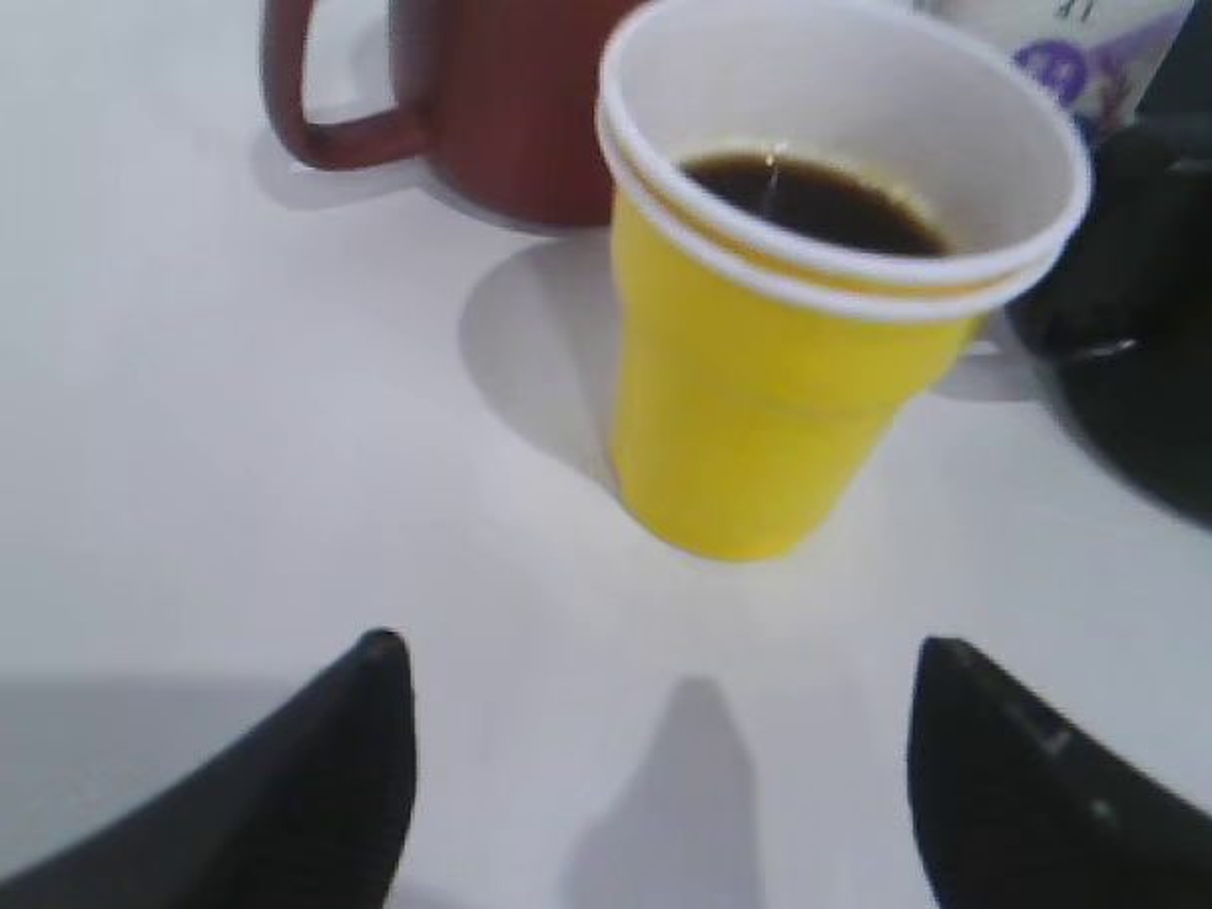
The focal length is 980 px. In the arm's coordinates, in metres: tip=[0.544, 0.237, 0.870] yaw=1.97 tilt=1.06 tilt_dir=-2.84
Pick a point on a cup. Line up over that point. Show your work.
Cup: pixel (758, 419)
Spot straight below the gripper: (606, 846)
Gap right in the image: about 0.015 m
Gap up in the image: about 0.052 m
Image right, in the arm's axes = (cos(yaw), sin(yaw)) = (cos(1.97), sin(1.97)) = (-0.389, 0.921)
Image up, in the arm's axes = (-sin(yaw), cos(yaw)) = (-0.921, -0.389)
Move = gap right * image right + gap up * image up = 0.015 * (-0.389, 0.921) + 0.052 * (-0.921, -0.389) = (-0.054, -0.006) m
New position = tip + move = (0.544, 0.237) + (-0.054, -0.006) = (0.490, 0.231) m
Length of the move = sqrt((-0.054)^2 + (-0.006)^2) = 0.054 m
Already lined up (within 0.02 m)? 0.054 >= 0.02, so no
